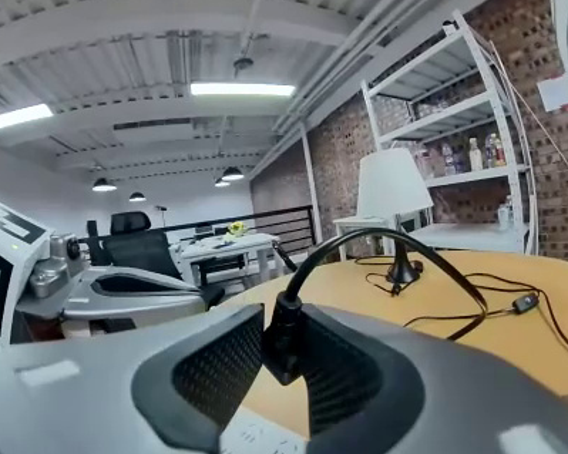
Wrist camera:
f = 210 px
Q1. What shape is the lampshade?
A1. A tapered cylinder, narrower at the top

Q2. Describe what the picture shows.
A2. A gripper holds the end of a black cable over a yellowish-orange table with a lamp on it, in a room with metal shelves, a brick wall, desks and a black office chair.

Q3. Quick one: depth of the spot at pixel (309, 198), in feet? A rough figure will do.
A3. 12

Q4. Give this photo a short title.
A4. Gripper holding a black cable

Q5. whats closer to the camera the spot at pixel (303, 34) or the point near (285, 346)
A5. point near (285, 346)

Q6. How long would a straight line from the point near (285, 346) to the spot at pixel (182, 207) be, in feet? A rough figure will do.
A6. 17

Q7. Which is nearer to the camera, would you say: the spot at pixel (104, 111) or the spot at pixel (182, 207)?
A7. spot at pixel (104, 111)

